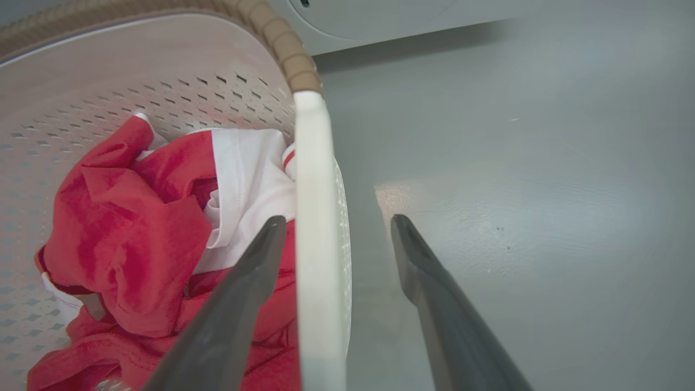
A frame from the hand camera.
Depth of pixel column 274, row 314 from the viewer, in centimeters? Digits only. 15.1
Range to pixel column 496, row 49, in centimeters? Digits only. 21.3
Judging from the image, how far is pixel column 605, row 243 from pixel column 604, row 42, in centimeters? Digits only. 15.5
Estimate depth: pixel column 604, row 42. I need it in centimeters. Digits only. 19.3
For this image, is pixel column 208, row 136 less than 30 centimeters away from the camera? yes
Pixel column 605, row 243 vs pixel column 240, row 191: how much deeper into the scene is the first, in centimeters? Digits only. 2.6
